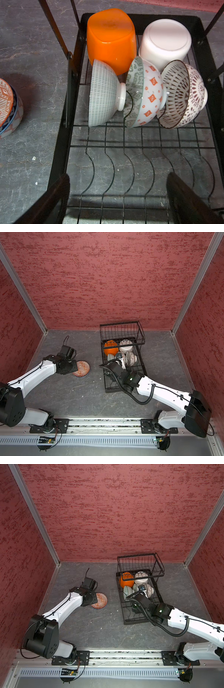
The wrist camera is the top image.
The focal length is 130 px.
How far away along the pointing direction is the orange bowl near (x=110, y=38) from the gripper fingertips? Approx. 19.3 centimeters.
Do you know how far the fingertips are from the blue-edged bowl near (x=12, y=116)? Approx. 22.5 centimeters.
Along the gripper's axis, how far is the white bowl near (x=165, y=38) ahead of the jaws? Approx. 22.8 centimeters.
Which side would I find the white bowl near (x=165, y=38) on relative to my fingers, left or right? Right.
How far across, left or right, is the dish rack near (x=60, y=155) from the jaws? 8.8 centimeters to the left.
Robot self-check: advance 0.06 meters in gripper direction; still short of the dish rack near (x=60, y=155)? Yes.
